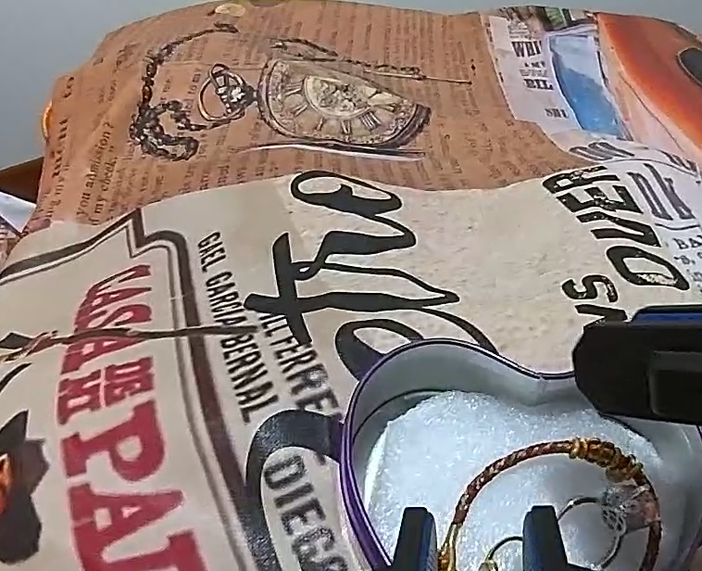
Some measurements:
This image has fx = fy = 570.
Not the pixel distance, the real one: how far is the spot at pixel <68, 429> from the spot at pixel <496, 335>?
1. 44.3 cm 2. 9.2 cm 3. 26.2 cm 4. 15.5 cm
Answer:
4
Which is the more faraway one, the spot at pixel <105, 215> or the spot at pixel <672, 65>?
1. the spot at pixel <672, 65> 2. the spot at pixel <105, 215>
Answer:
1
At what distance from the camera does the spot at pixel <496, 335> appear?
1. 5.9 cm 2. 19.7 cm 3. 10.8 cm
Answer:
2
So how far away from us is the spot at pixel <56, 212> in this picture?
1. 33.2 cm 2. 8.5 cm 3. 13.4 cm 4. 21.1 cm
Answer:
1
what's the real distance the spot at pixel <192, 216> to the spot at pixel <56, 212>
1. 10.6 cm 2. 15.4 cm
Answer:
1
